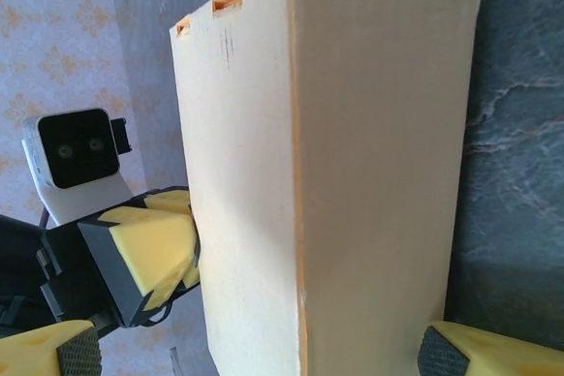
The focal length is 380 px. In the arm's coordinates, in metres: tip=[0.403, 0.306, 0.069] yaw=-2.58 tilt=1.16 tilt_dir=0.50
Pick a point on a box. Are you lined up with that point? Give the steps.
Box: at (331, 160)
Going straight down, the gripper lands at: (272, 333)
Error right in the picture: about 0.012 m
Error up in the picture: about 0.048 m
Picture right, in the arm's axes = (cos(yaw), sin(yaw)) = (cos(-2.58), sin(-2.58)) = (-0.846, -0.533)
Picture up, in the arm's axes = (-sin(yaw), cos(yaw)) = (0.533, -0.846)
Move = error right * picture right + error up * picture up = 0.012 * (-0.846, -0.533) + 0.048 * (0.533, -0.846) = (0.015, -0.047) m
Goal = tip + move = (0.403, 0.306) + (0.015, -0.047) = (0.418, 0.259) m
Distance to move = sqrt(0.015^2 + (-0.047)^2) = 0.049 m
Lined up (within 0.02 m)? 0.049 >= 0.02, so no
